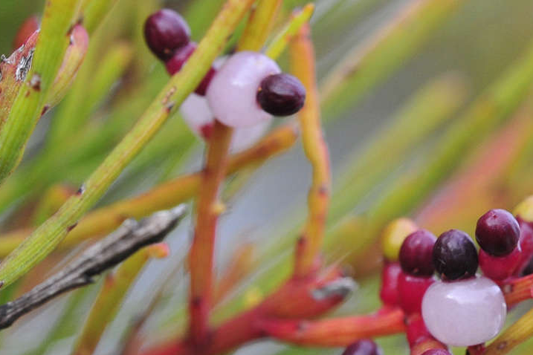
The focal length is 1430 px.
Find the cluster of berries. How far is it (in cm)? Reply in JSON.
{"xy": [460, 266], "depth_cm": 7.5}
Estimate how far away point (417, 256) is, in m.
0.08
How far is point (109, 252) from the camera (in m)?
0.07
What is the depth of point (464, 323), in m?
0.08
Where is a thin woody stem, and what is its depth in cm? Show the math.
Pixel: (312, 155)
Edge pixels: (307, 24), (314, 271)
Size in pixels = sqrt((314 - 307)^2 + (271 - 24)^2) = 247 px
Physical size ≈ 1.6 cm
Depth = focal length * physical size / size in pixels = 1430 * 1.6 / 247 = 9.3 cm
